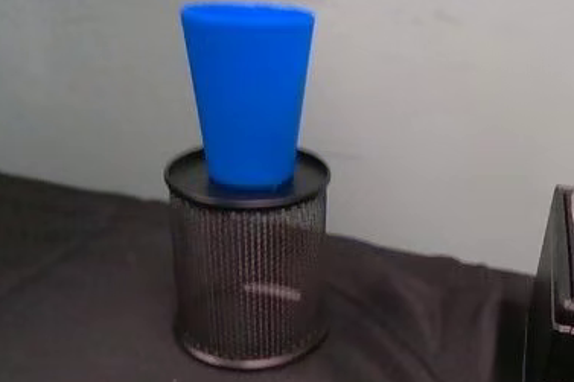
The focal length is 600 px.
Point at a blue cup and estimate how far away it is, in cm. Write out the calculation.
Position in the image: (248, 52)
Edges: (195, 96), (302, 96)
Apparent size = 302 − 195 = 107 px
Physical size ≈ 5.0 cm
Depth = focal length × physical size ÷ apparent size = 600 × 5.0 ÷ 107 = 28.0 cm
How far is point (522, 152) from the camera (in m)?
0.700
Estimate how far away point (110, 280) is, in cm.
37.9
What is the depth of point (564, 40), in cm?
64.0
